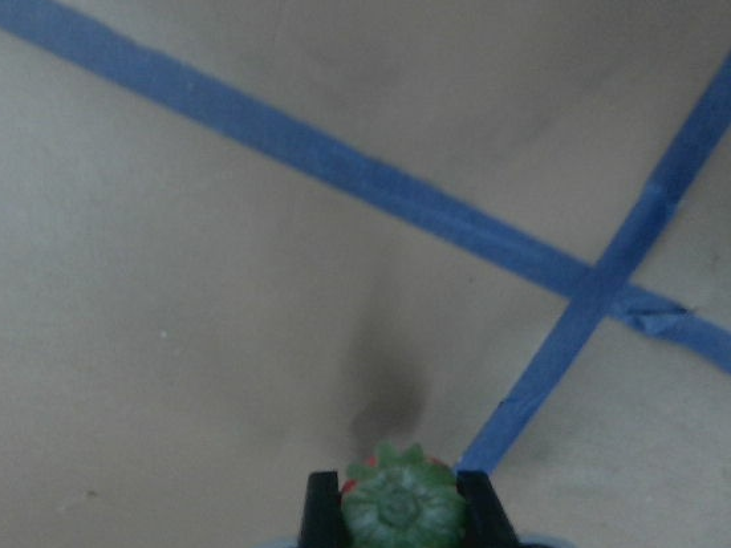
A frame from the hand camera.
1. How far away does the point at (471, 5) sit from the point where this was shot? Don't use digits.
thirteen centimetres
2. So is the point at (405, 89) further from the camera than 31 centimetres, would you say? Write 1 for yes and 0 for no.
0
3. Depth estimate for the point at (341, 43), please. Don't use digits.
thirteen centimetres
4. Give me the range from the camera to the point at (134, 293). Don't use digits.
fourteen centimetres
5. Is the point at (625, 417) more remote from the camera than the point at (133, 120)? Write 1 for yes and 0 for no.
1
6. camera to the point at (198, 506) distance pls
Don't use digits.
seventeen centimetres
